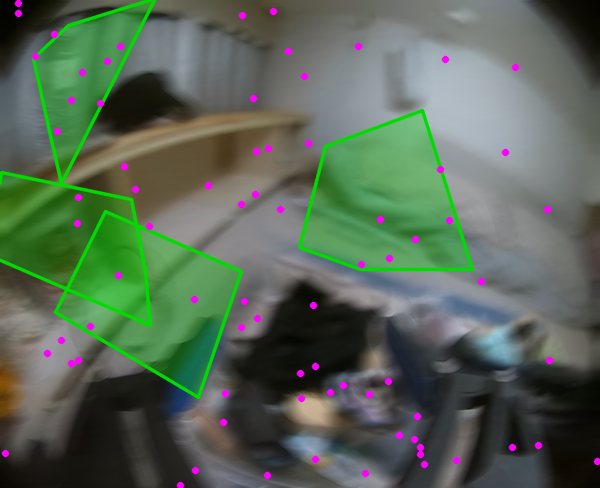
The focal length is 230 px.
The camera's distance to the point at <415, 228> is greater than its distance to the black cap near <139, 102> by 438 millimeters.
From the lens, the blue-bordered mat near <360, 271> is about 568 millimeters away.
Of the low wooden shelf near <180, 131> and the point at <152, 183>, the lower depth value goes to the low wooden shelf near <180, 131>.
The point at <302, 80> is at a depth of 916 millimeters.
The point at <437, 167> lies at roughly 784 millimeters from the camera.
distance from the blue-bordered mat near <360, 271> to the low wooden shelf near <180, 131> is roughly 515 millimeters
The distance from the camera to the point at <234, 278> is 487 millimeters.
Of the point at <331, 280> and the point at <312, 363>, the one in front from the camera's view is the point at <312, 363>.
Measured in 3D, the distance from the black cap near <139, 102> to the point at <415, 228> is 805 millimeters.
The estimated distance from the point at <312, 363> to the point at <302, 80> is 1217 millimeters.
